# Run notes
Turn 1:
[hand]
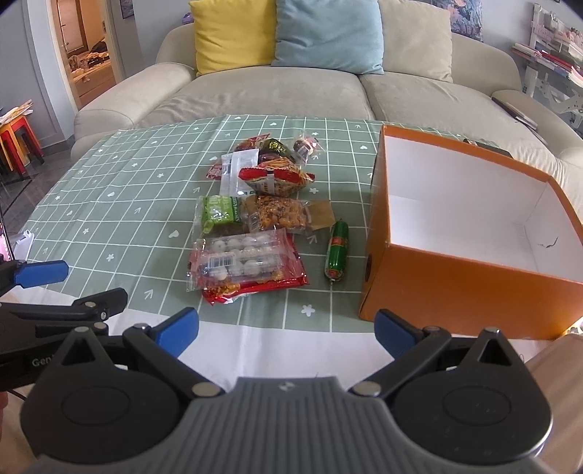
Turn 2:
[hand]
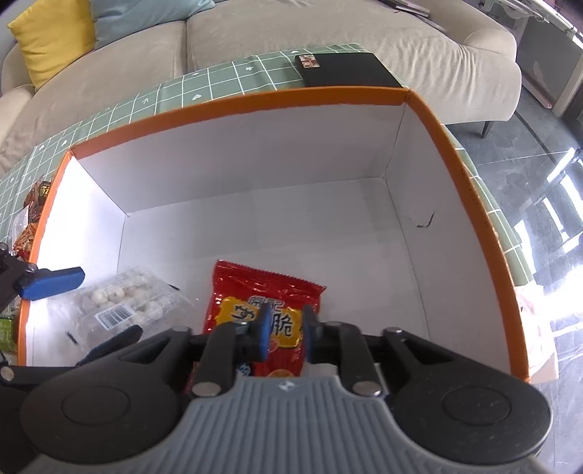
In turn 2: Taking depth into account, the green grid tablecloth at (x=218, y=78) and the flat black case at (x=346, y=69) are 8.3 inches apart.
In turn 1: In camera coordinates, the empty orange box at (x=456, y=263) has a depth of 6.8 inches.
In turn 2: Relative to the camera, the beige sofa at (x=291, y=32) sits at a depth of 18.1 inches.
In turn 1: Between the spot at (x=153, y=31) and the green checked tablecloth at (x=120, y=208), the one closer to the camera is the green checked tablecloth at (x=120, y=208).
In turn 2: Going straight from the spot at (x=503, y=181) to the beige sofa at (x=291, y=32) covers 35.7 inches.
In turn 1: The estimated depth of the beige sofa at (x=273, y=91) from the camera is 28.4 inches.
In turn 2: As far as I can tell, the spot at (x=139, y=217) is 10.6 inches from the camera.
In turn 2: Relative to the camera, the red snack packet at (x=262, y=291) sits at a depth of 8.3 inches.
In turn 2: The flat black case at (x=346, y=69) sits 14.1 inches from the camera.
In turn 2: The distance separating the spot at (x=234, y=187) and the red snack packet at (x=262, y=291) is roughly 4.5 inches.
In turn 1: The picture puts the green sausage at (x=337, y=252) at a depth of 11.9 inches.
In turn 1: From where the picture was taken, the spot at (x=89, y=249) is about 13.9 inches away.
